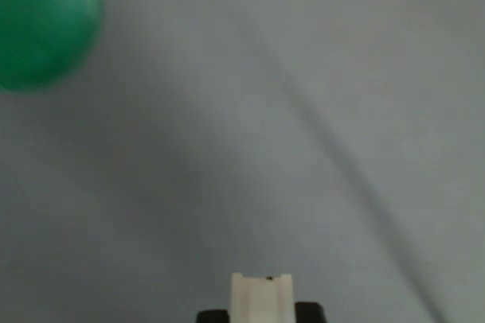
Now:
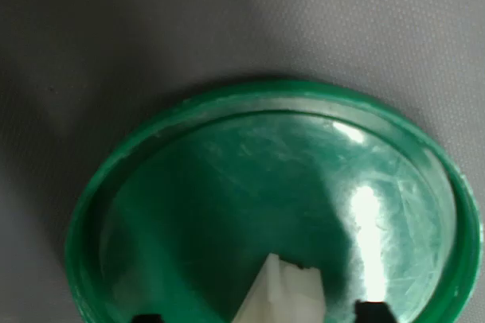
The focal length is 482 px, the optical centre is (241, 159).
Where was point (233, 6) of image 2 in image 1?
out of view
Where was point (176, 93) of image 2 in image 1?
out of view
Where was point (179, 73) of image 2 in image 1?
out of view
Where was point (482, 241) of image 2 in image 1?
out of view
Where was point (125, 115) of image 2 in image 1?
out of view
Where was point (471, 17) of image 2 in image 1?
out of view
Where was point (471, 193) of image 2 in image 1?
out of view
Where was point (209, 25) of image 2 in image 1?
out of view
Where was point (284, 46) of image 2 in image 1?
out of view
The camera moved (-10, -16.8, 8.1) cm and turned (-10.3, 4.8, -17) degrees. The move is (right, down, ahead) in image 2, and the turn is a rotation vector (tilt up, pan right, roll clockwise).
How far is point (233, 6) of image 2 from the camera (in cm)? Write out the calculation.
Same point in image 1: out of view, so can't triangulate
Estimated depth ~ 8.6 cm
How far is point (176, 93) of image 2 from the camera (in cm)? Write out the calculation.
Same point in image 1: out of view, so can't triangulate
Estimated depth ~ 9.4 cm
